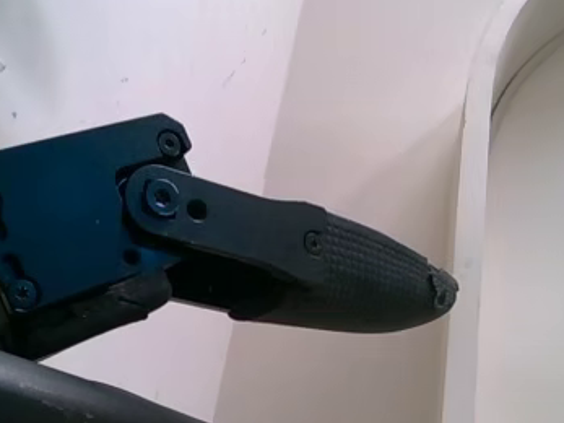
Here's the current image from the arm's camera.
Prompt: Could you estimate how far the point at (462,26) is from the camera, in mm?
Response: 790 mm

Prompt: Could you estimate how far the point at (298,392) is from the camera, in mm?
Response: 634 mm

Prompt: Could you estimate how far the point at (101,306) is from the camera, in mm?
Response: 86 mm

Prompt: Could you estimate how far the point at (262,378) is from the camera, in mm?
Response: 650 mm

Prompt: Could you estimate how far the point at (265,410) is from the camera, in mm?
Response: 636 mm

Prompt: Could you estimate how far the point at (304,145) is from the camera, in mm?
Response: 776 mm

